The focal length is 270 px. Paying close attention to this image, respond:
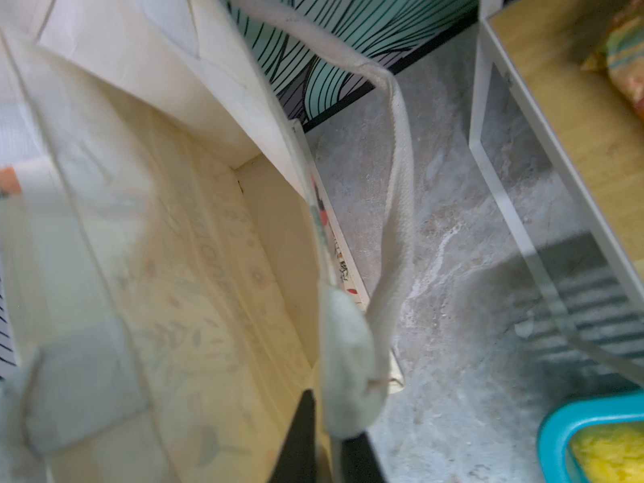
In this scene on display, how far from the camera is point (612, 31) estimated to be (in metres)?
0.111

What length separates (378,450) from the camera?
304 mm

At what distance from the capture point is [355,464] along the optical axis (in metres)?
0.063

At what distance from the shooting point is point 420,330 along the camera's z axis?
299 millimetres

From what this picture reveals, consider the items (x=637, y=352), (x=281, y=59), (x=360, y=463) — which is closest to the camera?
(x=360, y=463)

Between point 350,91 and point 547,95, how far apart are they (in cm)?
29.6

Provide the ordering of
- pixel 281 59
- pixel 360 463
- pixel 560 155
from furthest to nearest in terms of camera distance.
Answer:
1. pixel 281 59
2. pixel 560 155
3. pixel 360 463

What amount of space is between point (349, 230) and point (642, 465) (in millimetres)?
294

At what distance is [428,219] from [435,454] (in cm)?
23.4

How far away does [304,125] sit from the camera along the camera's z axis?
1.365ft

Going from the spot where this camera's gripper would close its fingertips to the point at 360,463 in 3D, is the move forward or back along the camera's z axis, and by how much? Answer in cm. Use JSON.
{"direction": "back", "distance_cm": 3.1}

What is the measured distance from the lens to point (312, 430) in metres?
0.074

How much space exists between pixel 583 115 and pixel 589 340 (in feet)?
0.689

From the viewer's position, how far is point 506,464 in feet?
0.830

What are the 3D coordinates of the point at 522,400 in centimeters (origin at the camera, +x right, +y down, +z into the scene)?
(19.2, 14.2, 25.4)

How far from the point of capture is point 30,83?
13.8cm

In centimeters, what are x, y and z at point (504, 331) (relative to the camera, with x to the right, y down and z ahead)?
(18.2, 8.3, 26.6)

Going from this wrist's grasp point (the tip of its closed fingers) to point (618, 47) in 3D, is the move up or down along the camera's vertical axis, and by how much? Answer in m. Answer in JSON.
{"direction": "up", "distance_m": 0.125}

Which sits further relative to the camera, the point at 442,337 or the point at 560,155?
the point at 442,337

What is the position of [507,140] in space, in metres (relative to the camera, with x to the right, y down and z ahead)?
(0.195, -0.099, 0.283)

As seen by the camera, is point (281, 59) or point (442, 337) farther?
point (281, 59)

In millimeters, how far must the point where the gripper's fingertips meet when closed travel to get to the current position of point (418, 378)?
245

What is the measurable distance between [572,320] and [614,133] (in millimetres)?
193

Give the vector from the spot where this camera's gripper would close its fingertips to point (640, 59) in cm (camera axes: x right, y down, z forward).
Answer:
(12.3, -11.8, 1.1)

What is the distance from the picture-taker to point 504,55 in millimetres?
146

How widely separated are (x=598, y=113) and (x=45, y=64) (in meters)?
0.273

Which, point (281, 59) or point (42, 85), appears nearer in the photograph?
point (42, 85)
